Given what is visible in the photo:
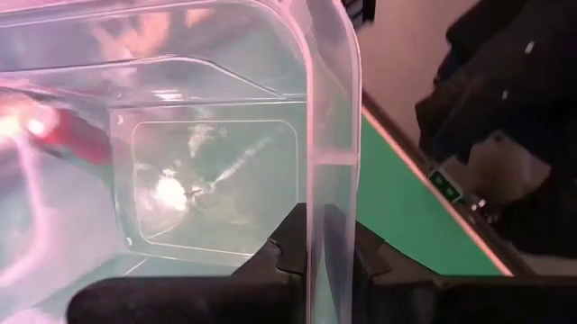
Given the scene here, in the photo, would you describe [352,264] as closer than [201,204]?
Yes

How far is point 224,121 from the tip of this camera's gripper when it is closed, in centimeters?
13.8

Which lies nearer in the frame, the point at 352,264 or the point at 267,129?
the point at 352,264

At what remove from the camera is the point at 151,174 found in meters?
0.239

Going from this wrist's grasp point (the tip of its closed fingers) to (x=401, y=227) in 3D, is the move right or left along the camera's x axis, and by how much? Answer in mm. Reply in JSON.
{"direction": "right", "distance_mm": 139}

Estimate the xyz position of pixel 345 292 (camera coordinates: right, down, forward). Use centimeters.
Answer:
(1.4, 3.2, 7.2)

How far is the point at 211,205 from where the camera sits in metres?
0.234

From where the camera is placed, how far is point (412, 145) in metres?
0.428

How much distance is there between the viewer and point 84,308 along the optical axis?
0.036 metres

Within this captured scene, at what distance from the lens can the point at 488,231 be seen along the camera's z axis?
37.0 cm

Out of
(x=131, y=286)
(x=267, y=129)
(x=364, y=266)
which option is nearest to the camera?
(x=131, y=286)

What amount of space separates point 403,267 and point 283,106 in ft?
0.549

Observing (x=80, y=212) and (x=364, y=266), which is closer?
(x=364, y=266)

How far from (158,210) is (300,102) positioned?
0.484ft

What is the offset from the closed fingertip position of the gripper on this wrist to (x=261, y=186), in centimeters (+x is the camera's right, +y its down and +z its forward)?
(-3.3, -0.2, 11.5)

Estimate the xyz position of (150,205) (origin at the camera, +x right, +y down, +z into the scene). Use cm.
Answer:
(-11.8, 3.4, 24.4)

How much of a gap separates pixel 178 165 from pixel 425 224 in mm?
319

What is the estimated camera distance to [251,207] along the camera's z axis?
0.229 metres

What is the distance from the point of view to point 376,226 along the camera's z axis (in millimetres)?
400

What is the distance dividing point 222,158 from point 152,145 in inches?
2.36

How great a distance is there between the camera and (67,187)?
25.4cm

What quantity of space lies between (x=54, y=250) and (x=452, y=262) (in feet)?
1.414

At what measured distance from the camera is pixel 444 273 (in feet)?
1.189

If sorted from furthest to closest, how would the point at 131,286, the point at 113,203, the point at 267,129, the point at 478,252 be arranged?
the point at 478,252
the point at 113,203
the point at 267,129
the point at 131,286

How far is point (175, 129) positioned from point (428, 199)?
1.097ft

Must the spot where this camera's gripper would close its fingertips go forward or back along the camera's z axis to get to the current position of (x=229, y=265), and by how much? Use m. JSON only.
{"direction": "forward", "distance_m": 0.125}

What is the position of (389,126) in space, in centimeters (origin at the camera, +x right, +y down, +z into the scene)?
(15.1, -5.9, 44.7)
